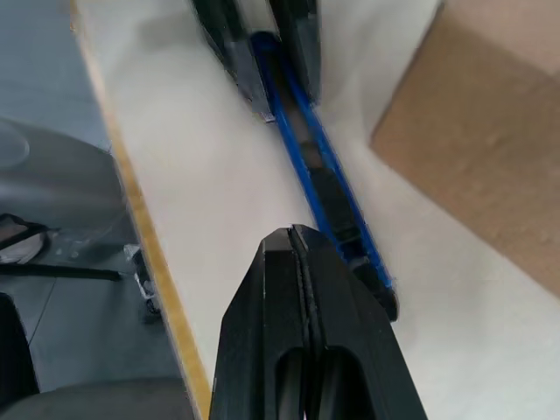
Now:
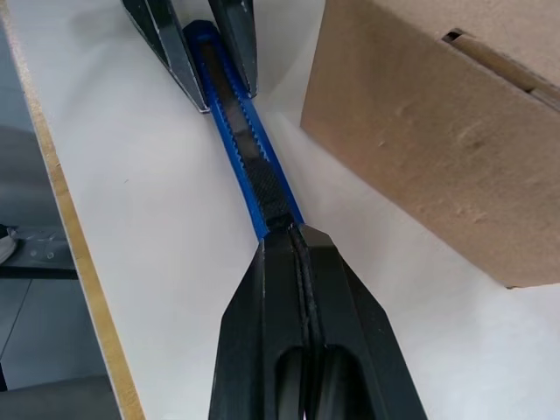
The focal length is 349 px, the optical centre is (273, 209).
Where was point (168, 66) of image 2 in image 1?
[238, 75]
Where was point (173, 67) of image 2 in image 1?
[244, 76]
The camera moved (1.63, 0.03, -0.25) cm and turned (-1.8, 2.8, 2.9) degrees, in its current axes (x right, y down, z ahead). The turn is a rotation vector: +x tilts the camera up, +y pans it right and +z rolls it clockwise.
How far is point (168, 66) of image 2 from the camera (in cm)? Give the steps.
In image 1: (238, 75)
Lens distortion: small
Without the rotation = (238, 75) rotated by (1.8, -2.8, -2.9) degrees = (213, 64)
Disparity in x = 213 - 168 = 45 px
Pixels from centre = 213 - 273 = -60 px
Depth = (focal length · move right - pixels from centre · move ahead) / disparity = (349 · 1.63 - (-60) · (-0.25)) / 45 = (568.87 - 15) / 45 = 553.87 / 45 = 12.3 cm
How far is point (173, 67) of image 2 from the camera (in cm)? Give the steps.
In image 1: (244, 76)
Lens distortion: small
Without the rotation = (244, 76) rotated by (1.8, -2.8, -2.9) degrees = (219, 65)
Disparity in x = 219 - 173 = 46 px
Pixels from centre = 219 - 273 = -54 px
Depth = (focal length · move right - pixels from centre · move ahead) / disparity = (349 · 1.63 - (-54) · (-0.25)) / 46 = (568.87 - 13.5) / 46 = 555.37 / 46 = 12.1 cm
